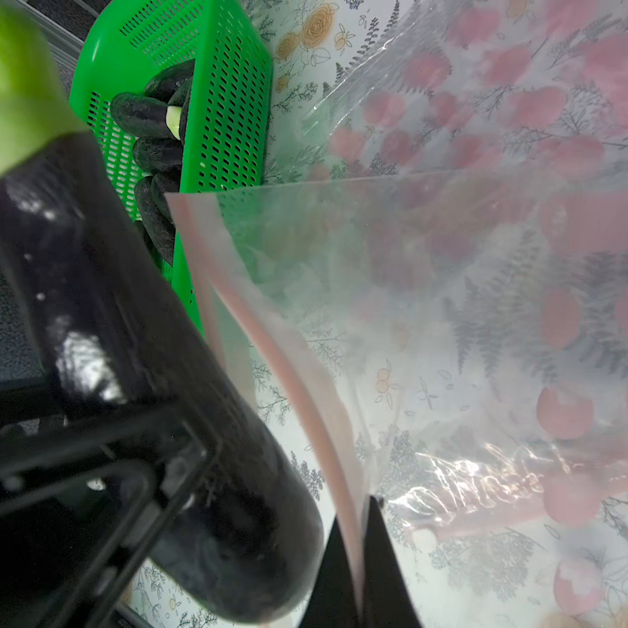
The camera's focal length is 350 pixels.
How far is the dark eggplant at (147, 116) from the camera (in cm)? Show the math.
Real span: about 4.2 cm
Edge pixels: (143, 137), (151, 98)
Span in pixels = sqrt((151 - 143)^2 + (137 - 98)^2) = 40 px
Distance from the camera = focal length * real span / span in pixels = 350 * 4.2 / 40 = 36.8 cm
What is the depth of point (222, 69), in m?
0.292
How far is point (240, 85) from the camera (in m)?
0.315
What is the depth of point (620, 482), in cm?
18.1
